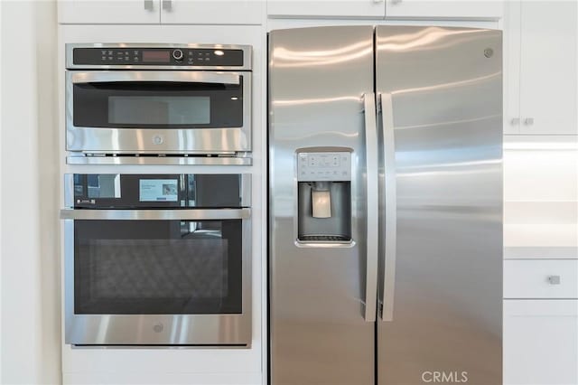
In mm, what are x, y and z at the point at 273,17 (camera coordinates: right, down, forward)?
(-55, -608, 1264)

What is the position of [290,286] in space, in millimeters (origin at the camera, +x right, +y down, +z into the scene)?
(5, 311, 1209)

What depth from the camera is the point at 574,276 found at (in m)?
1.37

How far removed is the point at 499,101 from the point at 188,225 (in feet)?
3.67

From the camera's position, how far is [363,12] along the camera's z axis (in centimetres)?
126

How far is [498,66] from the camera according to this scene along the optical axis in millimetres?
1205

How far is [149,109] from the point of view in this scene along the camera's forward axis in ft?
4.07

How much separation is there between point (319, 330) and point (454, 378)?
1.60 feet

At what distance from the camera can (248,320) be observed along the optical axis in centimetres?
126

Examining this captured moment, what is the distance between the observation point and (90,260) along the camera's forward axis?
1.24 meters

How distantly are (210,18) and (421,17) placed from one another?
73 centimetres

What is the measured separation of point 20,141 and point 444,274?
1.44m

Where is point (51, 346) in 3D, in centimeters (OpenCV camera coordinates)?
(-81, 53, 125)

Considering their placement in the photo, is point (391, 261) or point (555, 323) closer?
point (391, 261)

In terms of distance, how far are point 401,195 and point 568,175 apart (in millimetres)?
1425

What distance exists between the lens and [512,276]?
4.46 ft

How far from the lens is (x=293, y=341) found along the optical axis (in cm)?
122

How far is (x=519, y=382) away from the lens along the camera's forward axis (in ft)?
4.51

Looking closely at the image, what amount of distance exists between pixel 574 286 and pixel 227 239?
4.30ft
